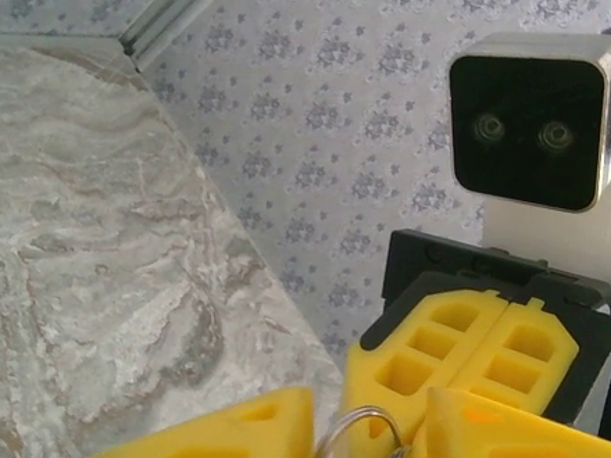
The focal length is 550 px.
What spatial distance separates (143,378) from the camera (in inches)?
21.35

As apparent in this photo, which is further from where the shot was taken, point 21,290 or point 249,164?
point 249,164

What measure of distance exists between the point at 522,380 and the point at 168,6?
77.8 cm

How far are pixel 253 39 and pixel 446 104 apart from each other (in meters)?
0.284

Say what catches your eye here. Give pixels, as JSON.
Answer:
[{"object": "keyring", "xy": [361, 414]}]

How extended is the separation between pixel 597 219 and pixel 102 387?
1.531 feet

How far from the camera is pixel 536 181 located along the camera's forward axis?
0.141 metres

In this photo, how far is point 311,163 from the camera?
77.8 centimetres

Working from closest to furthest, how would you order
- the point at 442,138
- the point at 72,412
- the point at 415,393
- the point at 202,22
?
the point at 415,393 → the point at 72,412 → the point at 442,138 → the point at 202,22

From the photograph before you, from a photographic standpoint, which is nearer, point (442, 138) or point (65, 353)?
point (65, 353)

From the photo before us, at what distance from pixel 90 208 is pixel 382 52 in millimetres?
395

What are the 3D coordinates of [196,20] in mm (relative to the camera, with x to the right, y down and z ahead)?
(-154, -299, 787)

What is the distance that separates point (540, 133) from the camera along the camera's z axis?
0.134 meters

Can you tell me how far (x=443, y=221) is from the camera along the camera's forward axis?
721 mm

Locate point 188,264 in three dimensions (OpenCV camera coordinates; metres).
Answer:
(-0.136, 0.041, 0.659)

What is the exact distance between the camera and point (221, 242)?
72.2 centimetres

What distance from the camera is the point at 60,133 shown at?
614 millimetres

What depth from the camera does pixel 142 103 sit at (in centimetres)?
74.1
